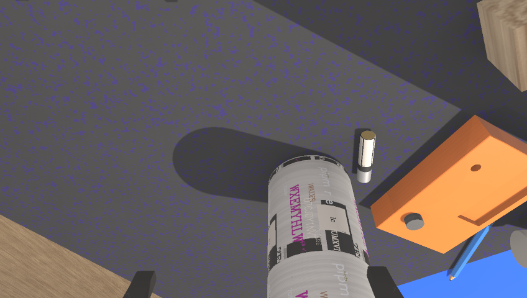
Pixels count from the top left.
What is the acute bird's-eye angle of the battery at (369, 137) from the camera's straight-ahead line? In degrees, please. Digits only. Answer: 8
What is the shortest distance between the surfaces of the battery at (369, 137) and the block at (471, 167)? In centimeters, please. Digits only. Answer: 2.7
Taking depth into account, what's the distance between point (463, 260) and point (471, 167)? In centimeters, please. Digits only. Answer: 14.7
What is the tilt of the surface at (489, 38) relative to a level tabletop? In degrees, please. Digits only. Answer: 90
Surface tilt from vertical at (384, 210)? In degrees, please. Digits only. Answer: 0
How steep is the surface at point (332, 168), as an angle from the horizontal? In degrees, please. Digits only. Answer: 90
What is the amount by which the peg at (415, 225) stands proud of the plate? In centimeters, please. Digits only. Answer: 0.7
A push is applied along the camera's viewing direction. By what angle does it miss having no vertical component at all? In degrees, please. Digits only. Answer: 50
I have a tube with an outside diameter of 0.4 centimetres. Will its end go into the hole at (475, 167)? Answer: yep
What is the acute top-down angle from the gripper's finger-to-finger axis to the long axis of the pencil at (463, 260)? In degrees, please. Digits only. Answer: 90
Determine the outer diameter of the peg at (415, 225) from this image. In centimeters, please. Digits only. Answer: 1.4
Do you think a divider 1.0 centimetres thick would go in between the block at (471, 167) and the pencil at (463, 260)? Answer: yep
